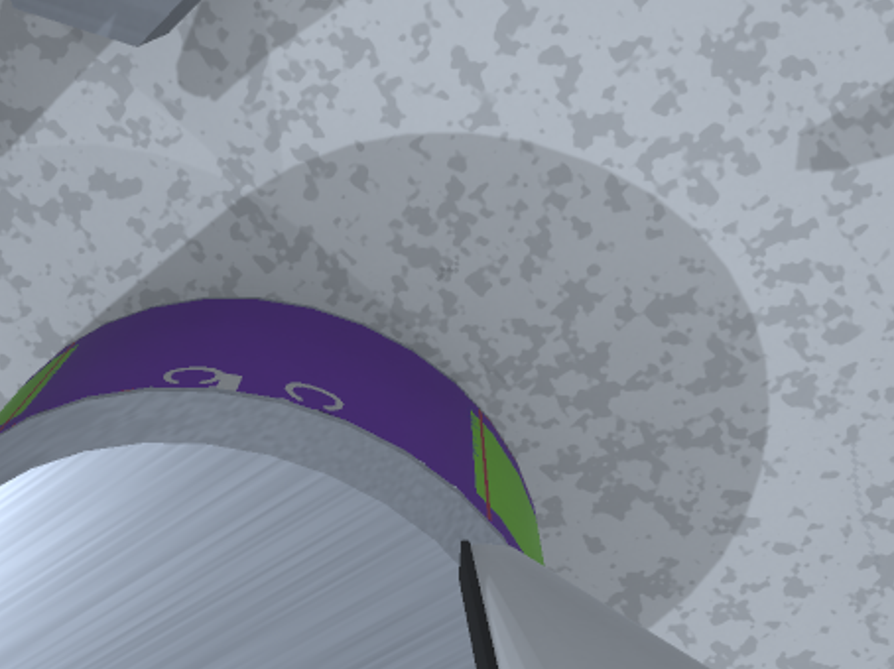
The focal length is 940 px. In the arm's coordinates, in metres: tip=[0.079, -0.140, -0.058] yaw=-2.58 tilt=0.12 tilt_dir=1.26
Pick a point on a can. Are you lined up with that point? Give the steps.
Can: pixel (209, 532)
Going straight down, the gripper lands at: (120, 481)
Gap right in the picture ~ 0.009 m
Gap up in the picture ~ -0.006 m
Picture right, in the arm's axes = (cos(yaw), sin(yaw)) = (cos(-2.58), sin(-2.58)) = (-0.846, -0.533)
Picture up, in the arm's axes = (-sin(yaw), cos(yaw)) = (0.533, -0.846)
Move = gap right * picture right + gap up * picture up = 0.009 * (-0.846, -0.533) + (-0.006) * (0.533, -0.846) = (-0.011, 0.000) m
Goal = tip + move = (0.079, -0.140) + (-0.011, 0.000) = (0.068, -0.140) m
Distance to move = sqrt((-0.011)**2 + 0.000**2) = 0.011 m
Lined up (within 0.02 m)? 0.011 < 0.02, so yes
